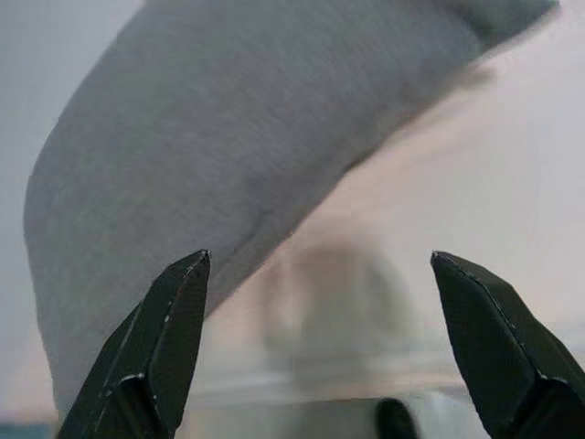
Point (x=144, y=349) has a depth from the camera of 7.0 centimetres.
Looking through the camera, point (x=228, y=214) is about 17.6 centimetres away.
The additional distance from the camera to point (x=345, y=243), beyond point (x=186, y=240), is 10.1 centimetres.
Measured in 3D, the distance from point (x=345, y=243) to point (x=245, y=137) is 12.1 centimetres.
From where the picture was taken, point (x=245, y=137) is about 17.8 centimetres away.
